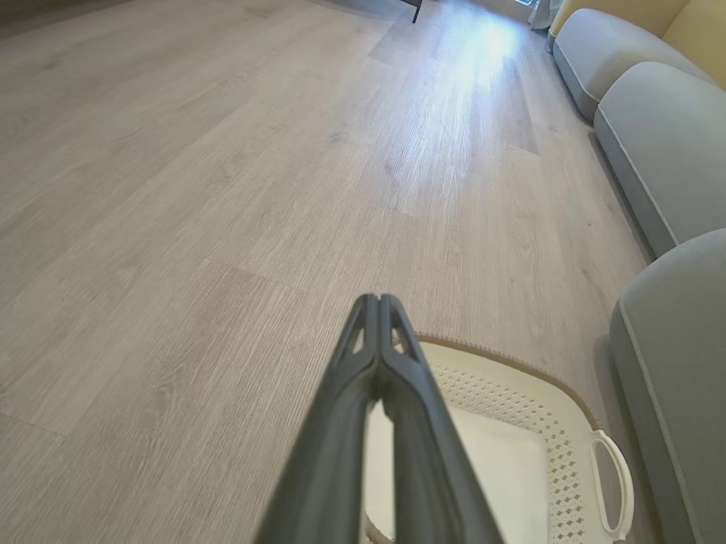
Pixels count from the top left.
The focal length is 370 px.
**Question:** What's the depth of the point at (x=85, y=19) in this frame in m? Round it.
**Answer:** 1.10 m

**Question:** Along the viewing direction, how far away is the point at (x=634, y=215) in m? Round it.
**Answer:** 1.14 m

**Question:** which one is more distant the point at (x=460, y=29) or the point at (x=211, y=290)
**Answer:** the point at (x=460, y=29)

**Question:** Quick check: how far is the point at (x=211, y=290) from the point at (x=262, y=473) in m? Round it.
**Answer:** 0.29 m

